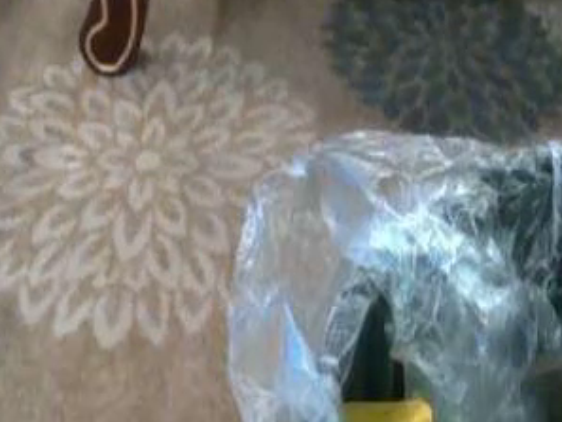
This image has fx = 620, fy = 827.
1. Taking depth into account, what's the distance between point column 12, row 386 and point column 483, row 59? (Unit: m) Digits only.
0.711
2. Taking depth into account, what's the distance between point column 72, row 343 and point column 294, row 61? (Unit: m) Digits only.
0.453
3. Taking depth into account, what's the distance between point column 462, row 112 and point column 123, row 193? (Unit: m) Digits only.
0.451
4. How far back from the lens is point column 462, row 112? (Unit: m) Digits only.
0.839
